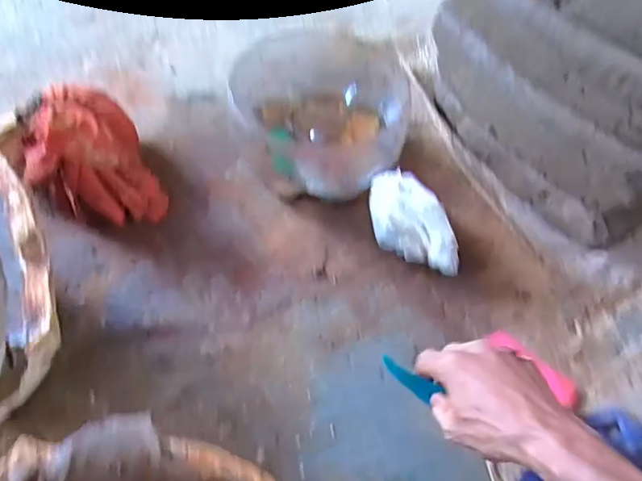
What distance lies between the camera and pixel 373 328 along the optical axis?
60.6cm

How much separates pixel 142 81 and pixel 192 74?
82mm

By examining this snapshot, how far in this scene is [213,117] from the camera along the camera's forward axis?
2.618ft

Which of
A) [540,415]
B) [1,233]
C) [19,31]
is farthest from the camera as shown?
[19,31]

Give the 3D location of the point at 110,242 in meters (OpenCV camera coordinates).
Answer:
(-0.271, 0.003, 0.651)

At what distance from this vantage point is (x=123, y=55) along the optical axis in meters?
0.865

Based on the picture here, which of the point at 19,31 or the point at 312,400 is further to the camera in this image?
the point at 19,31

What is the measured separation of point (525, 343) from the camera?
59.6 centimetres

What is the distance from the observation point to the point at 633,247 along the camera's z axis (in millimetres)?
694

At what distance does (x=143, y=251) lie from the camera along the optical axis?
2.131 ft

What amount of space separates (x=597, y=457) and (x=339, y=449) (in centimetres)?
26.0

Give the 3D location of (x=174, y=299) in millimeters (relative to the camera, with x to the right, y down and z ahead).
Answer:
(-178, 71, 617)

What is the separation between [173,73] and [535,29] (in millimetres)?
565

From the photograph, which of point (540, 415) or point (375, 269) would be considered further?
point (375, 269)

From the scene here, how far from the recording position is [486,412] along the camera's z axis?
393mm

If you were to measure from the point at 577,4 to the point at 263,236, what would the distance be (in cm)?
44.2

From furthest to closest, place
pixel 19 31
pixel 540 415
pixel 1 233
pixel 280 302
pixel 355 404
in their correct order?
pixel 19 31 → pixel 280 302 → pixel 355 404 → pixel 1 233 → pixel 540 415

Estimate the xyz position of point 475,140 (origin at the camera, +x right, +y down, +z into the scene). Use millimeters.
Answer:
(234, -151, 769)

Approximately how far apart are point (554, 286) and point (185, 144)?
21.84 inches

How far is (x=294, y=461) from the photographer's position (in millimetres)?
517

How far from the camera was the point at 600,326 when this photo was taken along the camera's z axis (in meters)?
0.628

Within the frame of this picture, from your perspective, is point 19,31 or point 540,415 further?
point 19,31

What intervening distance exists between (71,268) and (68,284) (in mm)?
22
